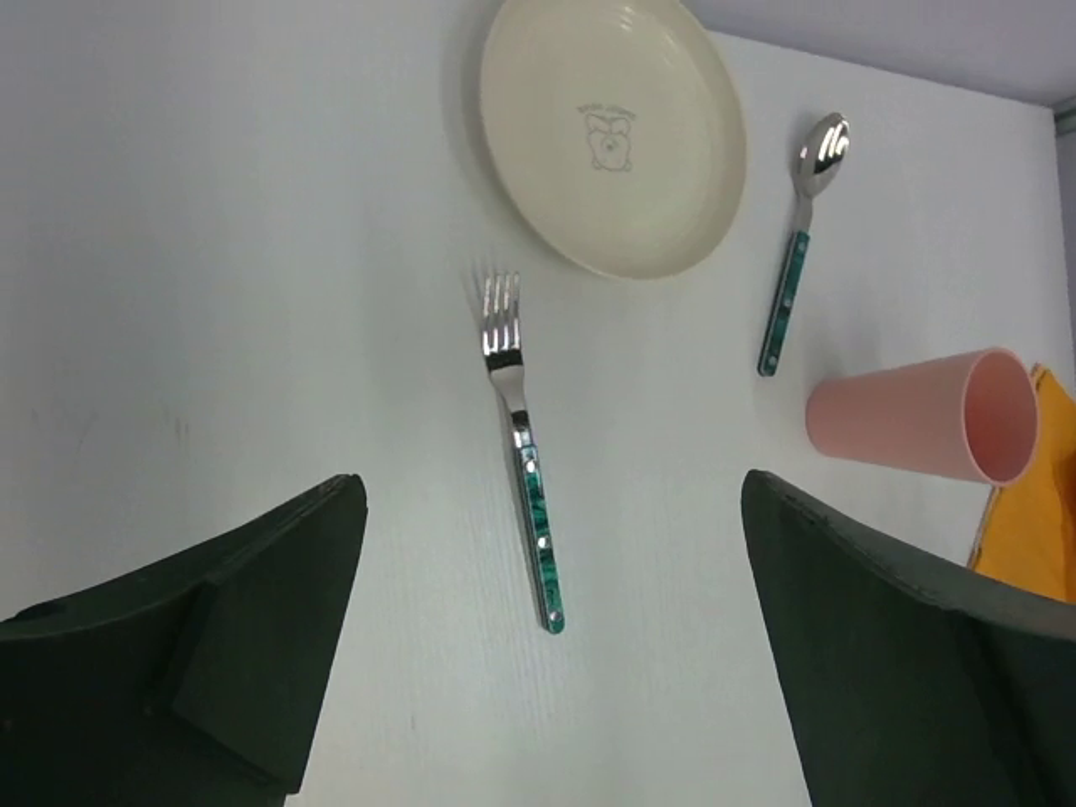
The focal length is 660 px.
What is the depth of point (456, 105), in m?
0.381
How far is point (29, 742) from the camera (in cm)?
5.9
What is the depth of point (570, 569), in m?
0.403
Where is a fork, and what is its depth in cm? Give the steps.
Position in the image: (501, 348)
Edge pixels: (495, 275), (542, 623)
Size in the image = sqrt((542 - 495)**2 + (623 - 275)**2) = 351 px
Physical size ~ 20.9 cm
Depth = focal length * physical size / size in the image = 660 * 20.9 / 351 = 39.3 cm
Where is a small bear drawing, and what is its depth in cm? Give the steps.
Position in the image: (607, 133)
Edge pixels: (607, 117), (609, 171)
Size in the image = sqrt((609 - 607)**2 + (171 - 117)**2) = 54 px
Physical size ~ 3.5 cm
Depth = focal length * physical size / size in the image = 660 * 3.5 / 54 = 42.8 cm
